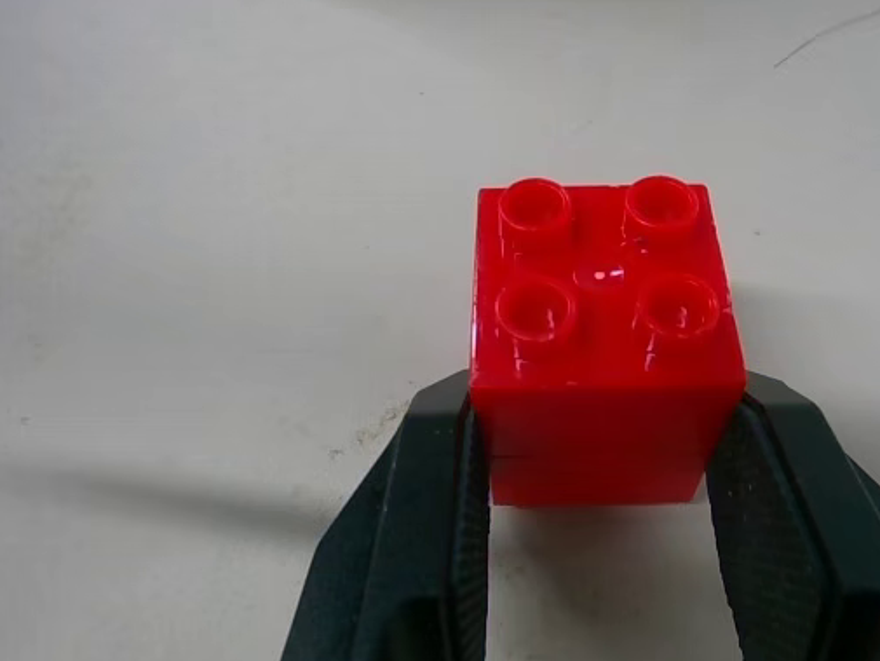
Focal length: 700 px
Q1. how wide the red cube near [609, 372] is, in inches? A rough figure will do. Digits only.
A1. 1

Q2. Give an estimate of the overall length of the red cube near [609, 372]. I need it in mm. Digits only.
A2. 42

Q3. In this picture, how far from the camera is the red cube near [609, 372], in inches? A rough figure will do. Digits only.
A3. 3

